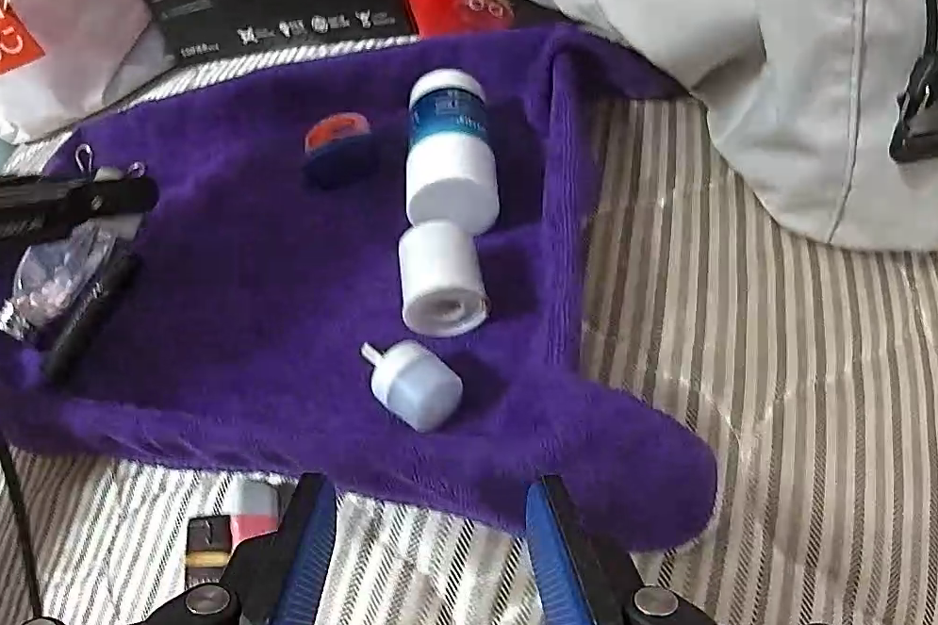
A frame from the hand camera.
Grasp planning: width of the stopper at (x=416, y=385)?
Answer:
1.2 in.
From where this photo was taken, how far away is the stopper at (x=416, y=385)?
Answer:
7.1 in.
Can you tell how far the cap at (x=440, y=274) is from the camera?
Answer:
7.6 in.
